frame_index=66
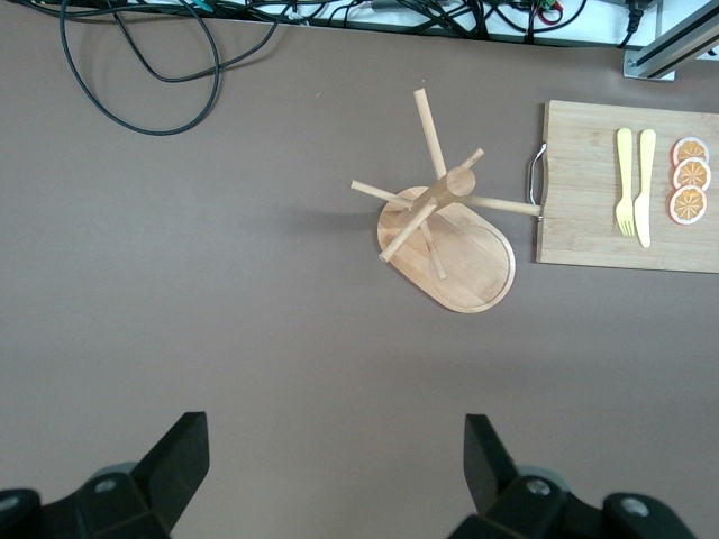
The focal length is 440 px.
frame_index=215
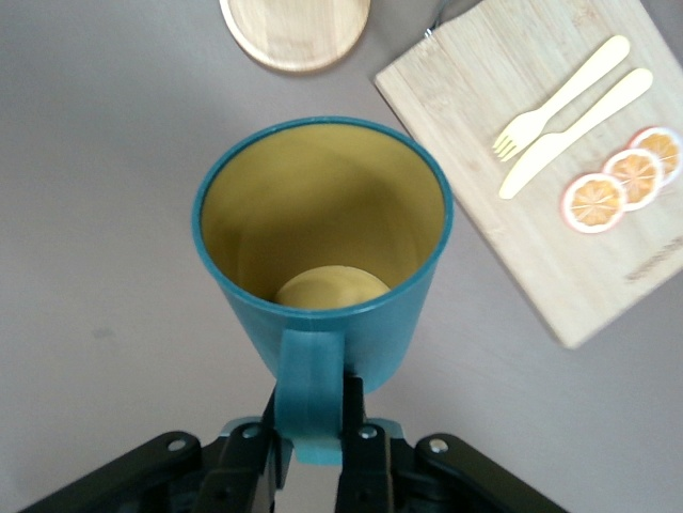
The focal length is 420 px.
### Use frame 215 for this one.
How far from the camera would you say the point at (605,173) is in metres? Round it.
0.39 m

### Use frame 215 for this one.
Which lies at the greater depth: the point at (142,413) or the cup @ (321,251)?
the point at (142,413)

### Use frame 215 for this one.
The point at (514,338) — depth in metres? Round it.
0.43 m

